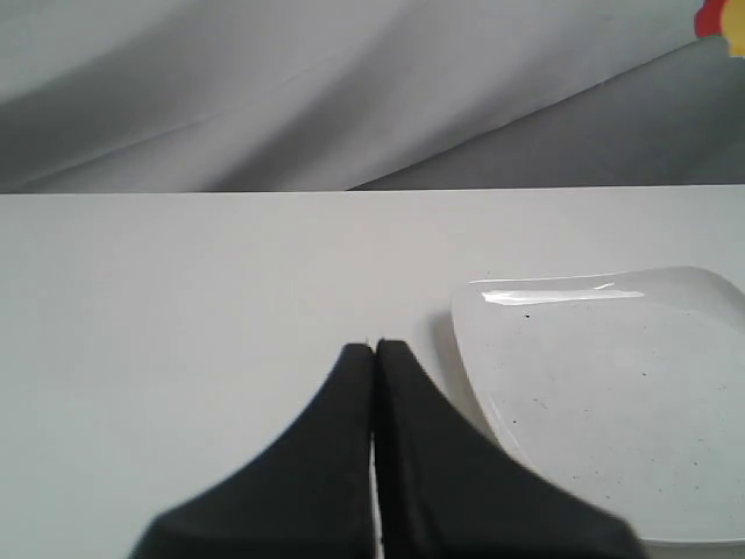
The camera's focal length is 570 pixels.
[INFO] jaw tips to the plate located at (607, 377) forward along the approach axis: 22.5 centimetres
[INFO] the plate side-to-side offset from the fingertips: right 15.4 centimetres
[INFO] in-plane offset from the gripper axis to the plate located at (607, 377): right 15.4 centimetres and down 13.7 centimetres
